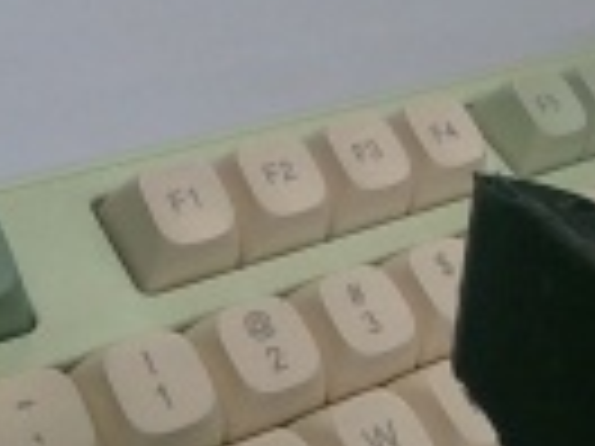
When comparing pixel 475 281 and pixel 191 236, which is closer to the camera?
pixel 475 281

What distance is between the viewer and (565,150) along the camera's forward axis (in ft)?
0.67

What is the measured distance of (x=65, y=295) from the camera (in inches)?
5.73

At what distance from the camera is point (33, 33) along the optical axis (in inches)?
9.06

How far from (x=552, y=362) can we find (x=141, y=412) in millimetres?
58

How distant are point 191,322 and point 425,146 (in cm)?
5.8

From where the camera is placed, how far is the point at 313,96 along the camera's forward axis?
24.8 centimetres

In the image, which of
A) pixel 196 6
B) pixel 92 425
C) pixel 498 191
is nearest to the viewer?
pixel 498 191

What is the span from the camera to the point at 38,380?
12.6 cm

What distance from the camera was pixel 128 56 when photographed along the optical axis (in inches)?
9.29

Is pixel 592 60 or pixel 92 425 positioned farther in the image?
pixel 592 60

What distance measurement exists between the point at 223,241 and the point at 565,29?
0.611ft

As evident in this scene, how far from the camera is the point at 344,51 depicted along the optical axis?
26.5 cm

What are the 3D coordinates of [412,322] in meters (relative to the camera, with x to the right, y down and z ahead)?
(0.017, 0.015, 0.158)

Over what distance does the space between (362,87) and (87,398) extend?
0.15 m

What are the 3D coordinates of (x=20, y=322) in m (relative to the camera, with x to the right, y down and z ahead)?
(-0.040, 0.014, 0.137)

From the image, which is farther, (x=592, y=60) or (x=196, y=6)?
(x=196, y=6)

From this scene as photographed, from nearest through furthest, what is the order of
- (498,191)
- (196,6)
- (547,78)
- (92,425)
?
(498,191) < (92,425) < (547,78) < (196,6)

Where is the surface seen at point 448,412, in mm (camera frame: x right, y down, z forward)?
(21, 28, 151)

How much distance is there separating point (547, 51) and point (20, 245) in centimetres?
19.2

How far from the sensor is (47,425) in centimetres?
12.3

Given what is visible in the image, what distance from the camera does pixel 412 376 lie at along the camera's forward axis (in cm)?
15.5

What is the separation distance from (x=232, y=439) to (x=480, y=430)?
0.04 m
